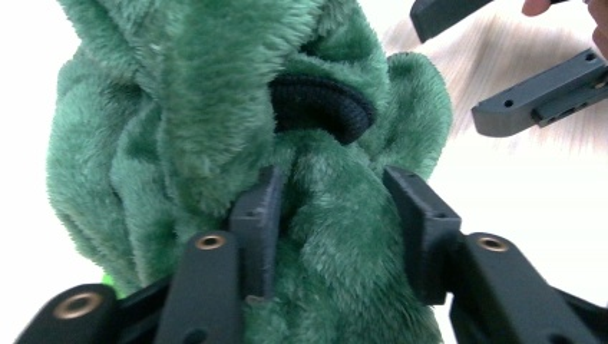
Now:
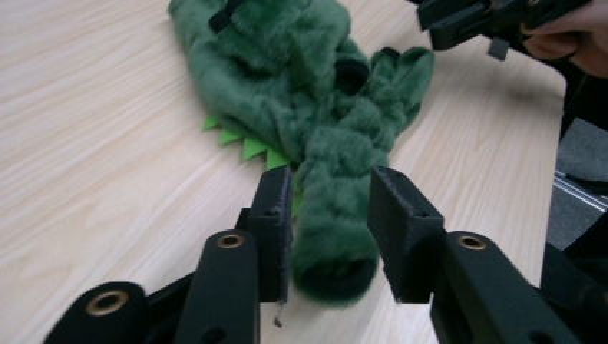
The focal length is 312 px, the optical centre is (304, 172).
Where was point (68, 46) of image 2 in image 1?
out of view
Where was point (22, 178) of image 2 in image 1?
out of view
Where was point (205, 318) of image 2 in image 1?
on the gripper
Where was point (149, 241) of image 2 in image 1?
out of view
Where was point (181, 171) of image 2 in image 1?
hidden
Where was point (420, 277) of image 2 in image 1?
on the gripper
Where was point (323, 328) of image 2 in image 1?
out of view
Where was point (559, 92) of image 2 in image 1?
out of view
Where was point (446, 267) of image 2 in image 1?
on the gripper
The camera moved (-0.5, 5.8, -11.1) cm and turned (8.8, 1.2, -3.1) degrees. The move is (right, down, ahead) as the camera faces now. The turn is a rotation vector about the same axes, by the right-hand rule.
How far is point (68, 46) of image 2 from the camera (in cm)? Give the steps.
Same point in image 1: out of view, so can't triangulate
Depth by eye ~ 25.8 cm
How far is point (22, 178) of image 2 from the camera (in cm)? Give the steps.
Same point in image 1: out of view, so can't triangulate
Depth by eye ~ 18.7 cm
